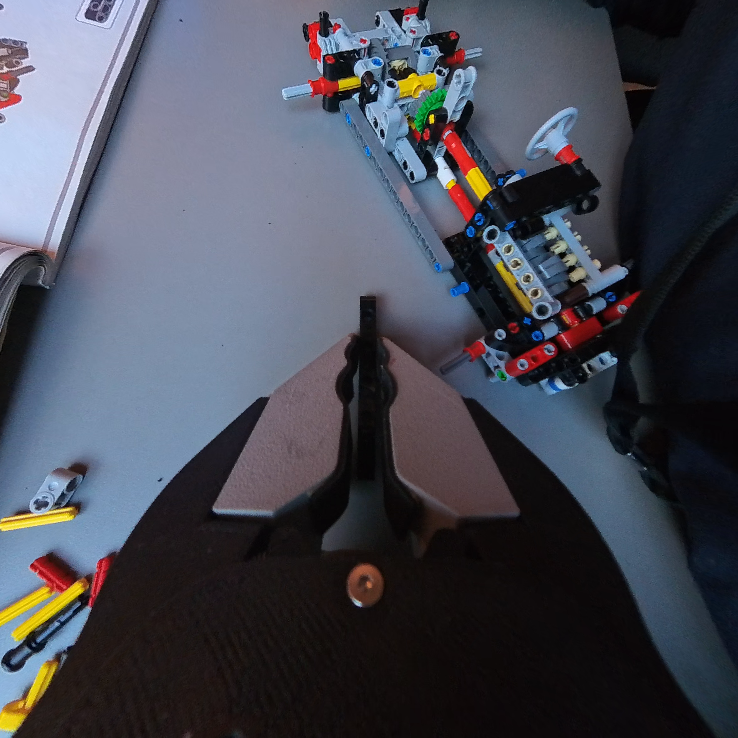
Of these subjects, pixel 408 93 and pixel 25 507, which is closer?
pixel 25 507

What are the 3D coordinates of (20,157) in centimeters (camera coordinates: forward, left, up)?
(14.8, 16.6, 10.1)

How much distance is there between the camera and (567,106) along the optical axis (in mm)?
220

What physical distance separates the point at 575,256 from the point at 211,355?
17.7 cm

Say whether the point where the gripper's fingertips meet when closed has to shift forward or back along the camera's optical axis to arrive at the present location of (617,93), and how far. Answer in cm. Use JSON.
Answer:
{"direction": "forward", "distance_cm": 7.8}

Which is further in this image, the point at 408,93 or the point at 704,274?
the point at 408,93

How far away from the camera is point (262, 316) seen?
0.152 meters

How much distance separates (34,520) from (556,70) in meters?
0.397

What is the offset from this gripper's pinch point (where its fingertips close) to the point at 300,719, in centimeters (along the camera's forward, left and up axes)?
(-11.4, 0.8, -5.8)

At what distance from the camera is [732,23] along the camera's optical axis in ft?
0.453

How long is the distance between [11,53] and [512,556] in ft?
1.012

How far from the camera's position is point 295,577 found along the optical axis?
0.051 metres

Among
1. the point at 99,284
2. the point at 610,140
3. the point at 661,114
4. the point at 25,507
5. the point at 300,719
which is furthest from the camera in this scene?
the point at 610,140

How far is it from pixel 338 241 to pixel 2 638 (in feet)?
0.678

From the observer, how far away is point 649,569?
0.148m

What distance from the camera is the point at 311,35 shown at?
0.177m

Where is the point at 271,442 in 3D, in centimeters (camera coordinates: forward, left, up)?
(8.0, 2.5, -1.9)

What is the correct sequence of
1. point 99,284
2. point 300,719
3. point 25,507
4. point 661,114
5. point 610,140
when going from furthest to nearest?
point 610,140 > point 661,114 > point 99,284 > point 25,507 > point 300,719

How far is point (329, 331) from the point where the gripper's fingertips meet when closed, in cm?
2.0

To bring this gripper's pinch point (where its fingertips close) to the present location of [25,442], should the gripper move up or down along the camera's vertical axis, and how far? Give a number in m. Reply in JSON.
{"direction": "down", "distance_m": 0.044}

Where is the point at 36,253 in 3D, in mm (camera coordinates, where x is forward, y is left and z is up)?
(131, 141, 49)

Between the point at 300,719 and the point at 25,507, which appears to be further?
the point at 25,507

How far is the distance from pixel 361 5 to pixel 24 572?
0.363 m

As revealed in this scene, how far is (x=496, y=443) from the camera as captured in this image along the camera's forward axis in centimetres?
8.0

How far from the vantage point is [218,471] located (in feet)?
0.239

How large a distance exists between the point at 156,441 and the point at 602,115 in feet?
1.140

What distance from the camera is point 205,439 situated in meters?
0.134
